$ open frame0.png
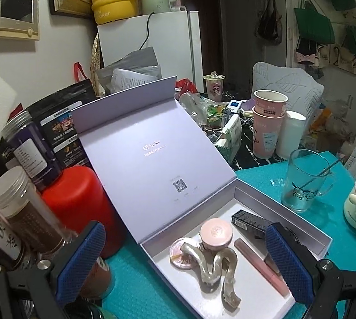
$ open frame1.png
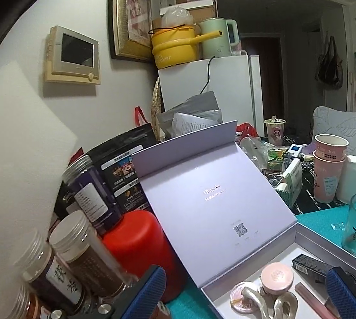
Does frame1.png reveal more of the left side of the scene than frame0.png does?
yes
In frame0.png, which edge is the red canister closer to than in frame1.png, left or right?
left
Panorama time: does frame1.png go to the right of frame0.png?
no
